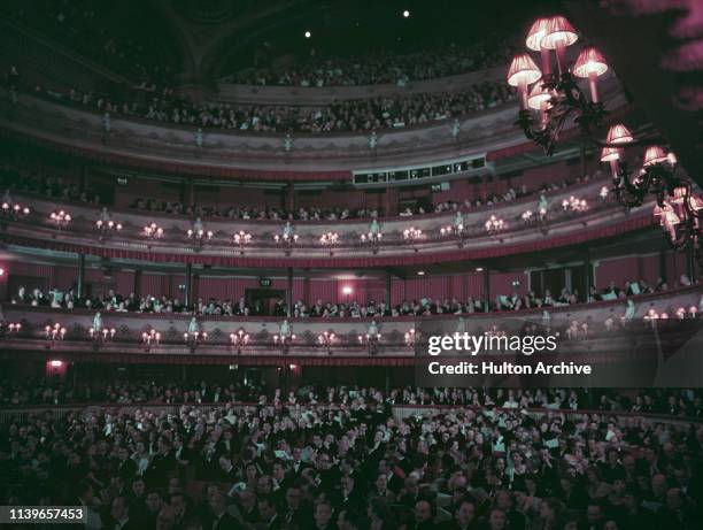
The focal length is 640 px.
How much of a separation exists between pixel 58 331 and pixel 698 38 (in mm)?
25270

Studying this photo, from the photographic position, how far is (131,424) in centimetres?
1805

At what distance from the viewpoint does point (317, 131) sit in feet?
102

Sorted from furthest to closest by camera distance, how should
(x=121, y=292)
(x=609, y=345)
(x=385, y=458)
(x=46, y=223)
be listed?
1. (x=121, y=292)
2. (x=46, y=223)
3. (x=609, y=345)
4. (x=385, y=458)

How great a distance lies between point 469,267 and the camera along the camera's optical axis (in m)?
30.2

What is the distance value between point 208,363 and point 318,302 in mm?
5656

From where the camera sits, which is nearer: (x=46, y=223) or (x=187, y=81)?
(x=46, y=223)

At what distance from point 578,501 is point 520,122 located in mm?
5791

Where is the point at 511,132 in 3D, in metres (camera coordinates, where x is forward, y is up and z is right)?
(26.77, 5.53, 6.70)

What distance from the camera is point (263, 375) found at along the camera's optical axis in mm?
31594

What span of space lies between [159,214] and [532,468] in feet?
70.2

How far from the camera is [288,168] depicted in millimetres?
30844

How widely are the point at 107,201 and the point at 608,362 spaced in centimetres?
2293

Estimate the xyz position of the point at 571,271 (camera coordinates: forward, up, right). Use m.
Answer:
(28.31, -0.30, 9.73)

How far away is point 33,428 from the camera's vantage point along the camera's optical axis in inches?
634

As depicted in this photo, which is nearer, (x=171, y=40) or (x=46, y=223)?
(x=46, y=223)

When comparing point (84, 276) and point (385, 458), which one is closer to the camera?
point (385, 458)

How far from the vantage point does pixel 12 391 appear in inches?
925

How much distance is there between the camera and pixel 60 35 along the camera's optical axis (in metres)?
28.6

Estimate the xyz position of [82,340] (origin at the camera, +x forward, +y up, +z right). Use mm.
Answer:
(25156, -2981, -10590)

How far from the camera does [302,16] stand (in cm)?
3206

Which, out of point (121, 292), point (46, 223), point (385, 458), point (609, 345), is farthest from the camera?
point (121, 292)

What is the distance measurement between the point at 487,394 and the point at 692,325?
362 inches
